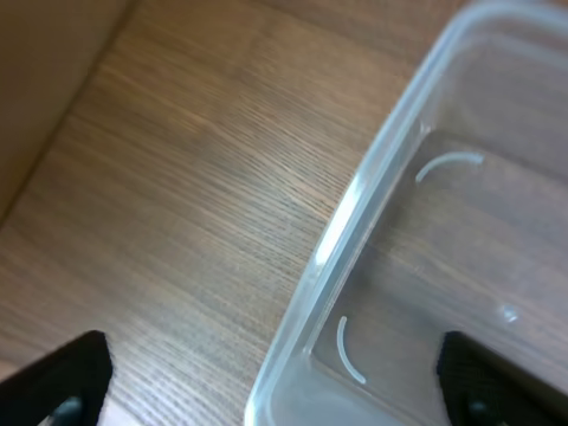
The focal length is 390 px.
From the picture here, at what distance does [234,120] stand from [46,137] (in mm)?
141

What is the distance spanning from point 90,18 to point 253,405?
0.28m

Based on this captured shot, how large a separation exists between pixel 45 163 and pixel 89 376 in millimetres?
244

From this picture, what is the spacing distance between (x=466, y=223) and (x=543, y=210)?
0.04 m

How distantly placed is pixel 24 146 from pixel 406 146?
0.26 meters

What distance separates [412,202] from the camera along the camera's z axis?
0.755 feet

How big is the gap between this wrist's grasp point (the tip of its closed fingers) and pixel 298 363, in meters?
0.15

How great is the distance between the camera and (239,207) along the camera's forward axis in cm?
24.8

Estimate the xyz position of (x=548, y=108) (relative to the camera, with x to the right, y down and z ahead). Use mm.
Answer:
(154, -61, 224)

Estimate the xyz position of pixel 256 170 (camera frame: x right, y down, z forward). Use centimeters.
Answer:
(-1.8, -2.7, 24.9)

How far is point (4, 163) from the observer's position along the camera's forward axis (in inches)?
10.06

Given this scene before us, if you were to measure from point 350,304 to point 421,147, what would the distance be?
0.341 ft

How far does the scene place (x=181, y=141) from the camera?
0.26 m

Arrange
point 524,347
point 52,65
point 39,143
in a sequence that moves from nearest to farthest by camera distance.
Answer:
point 524,347 < point 52,65 < point 39,143

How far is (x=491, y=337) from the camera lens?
21.4 cm

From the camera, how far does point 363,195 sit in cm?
23.5

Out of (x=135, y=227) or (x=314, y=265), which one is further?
(x=135, y=227)

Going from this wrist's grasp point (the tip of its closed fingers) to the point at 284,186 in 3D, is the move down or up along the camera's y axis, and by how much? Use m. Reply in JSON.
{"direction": "up", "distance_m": 0.051}

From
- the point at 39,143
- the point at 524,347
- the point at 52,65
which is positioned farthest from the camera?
the point at 39,143

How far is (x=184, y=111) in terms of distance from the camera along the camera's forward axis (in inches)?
10.35

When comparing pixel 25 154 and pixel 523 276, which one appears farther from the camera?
pixel 25 154

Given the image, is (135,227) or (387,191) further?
(135,227)

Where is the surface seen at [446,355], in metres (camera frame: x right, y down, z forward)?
(0.039, 0.034, 0.093)

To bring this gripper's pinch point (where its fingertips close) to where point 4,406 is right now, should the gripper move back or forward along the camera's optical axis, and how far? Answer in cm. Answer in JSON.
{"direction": "back", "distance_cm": 3.6}

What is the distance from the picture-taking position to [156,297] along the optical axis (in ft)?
0.82

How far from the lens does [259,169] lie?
0.25 meters

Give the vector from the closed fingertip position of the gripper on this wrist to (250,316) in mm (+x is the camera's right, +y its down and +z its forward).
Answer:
(-19, 30, 143)
